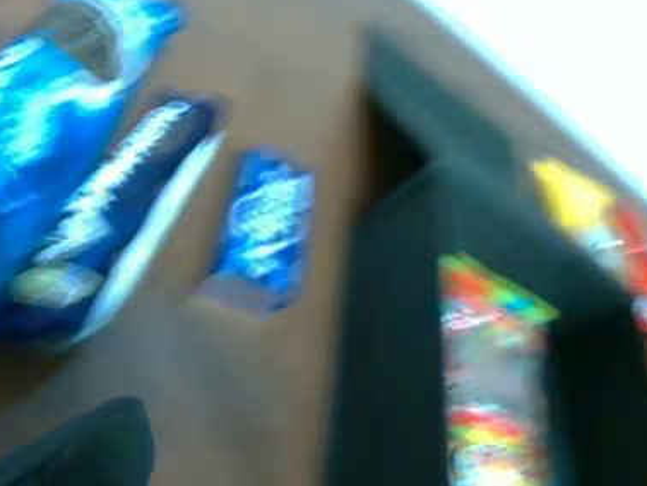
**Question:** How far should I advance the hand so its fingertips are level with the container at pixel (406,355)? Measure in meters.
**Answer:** 0.119

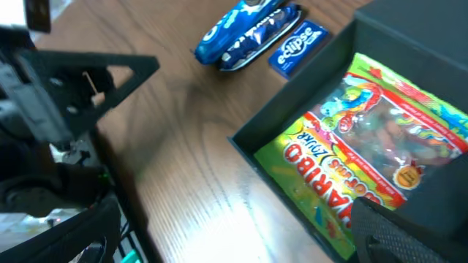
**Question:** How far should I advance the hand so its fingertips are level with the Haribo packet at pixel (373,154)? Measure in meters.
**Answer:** 0.139

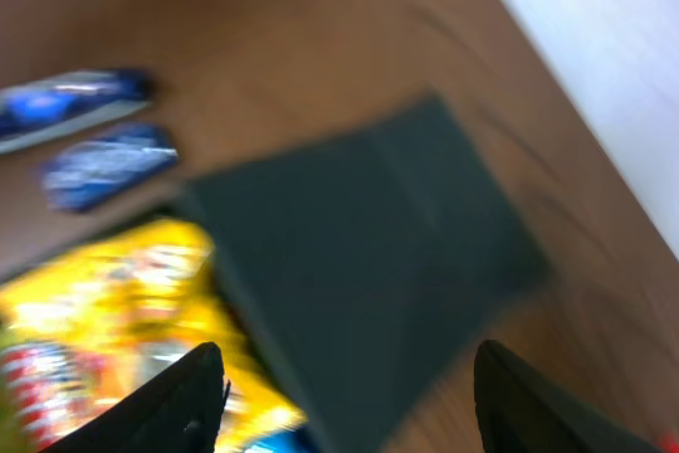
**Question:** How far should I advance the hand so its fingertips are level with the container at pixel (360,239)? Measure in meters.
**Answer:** 0.193

